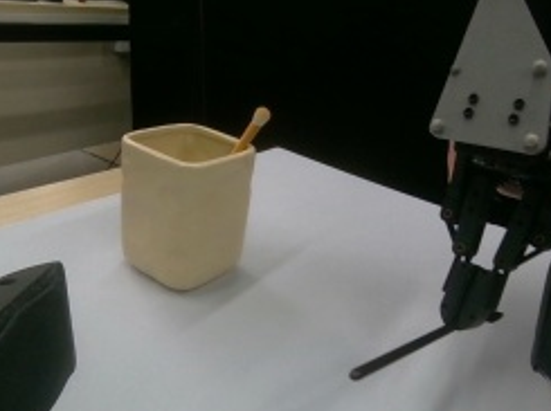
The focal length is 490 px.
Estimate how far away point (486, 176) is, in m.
0.28
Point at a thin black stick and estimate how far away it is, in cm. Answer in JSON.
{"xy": [365, 369], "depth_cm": 33.1}
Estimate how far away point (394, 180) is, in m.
1.05
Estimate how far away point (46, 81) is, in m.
1.55
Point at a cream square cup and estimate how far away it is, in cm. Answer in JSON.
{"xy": [187, 178], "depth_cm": 33.6}
